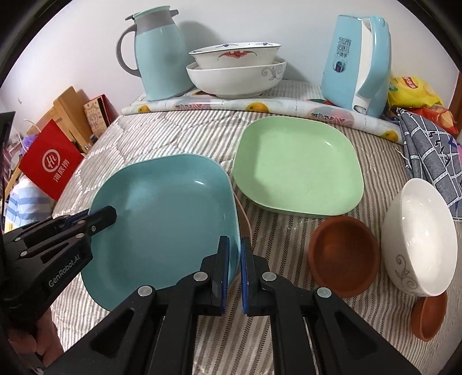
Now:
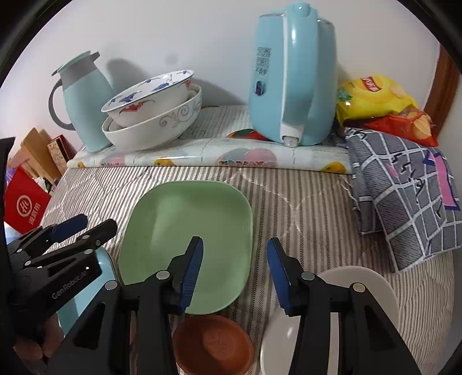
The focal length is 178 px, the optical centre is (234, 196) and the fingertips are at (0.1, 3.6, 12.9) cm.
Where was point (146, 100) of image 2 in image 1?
[250, 51]
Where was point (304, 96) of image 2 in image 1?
[380, 76]
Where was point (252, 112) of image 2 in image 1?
[327, 85]
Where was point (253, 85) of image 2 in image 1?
[332, 64]
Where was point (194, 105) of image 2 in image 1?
[284, 68]
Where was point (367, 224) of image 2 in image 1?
[418, 175]
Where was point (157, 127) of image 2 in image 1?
[258, 75]
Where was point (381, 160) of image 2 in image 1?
[423, 131]
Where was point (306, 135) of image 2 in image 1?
[370, 108]
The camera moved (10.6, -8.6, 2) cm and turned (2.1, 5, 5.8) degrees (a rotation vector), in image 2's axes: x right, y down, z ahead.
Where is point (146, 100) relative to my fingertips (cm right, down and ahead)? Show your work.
Match in image 1: (250, 51)
Lens distortion: too large to triangulate
Depth by eye ≈ 19.7 cm
Right of the camera ≈ -12.2 cm
Down from the camera ≈ -13.3 cm
Offset = (right, down, depth) − fingertips = (-12.2, -13.3, 19.7) − (0.1, 3.6, 12.9) = (-12.3, -16.9, 6.8) cm
Would closing now pinch that exact spot? no
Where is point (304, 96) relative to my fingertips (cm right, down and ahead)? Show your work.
Match in image 1: (380, 76)
Lens distortion: too large to triangulate
Depth by eye ≈ 14.1 cm
Right of the camera ≈ 6.7 cm
Down from the camera ≈ -9.6 cm
Offset = (right, down, depth) − fingertips = (6.7, -9.6, 14.1) − (0.1, 3.6, 12.9) = (6.6, -13.2, 1.2) cm
Would closing now pinch that exact spot? no
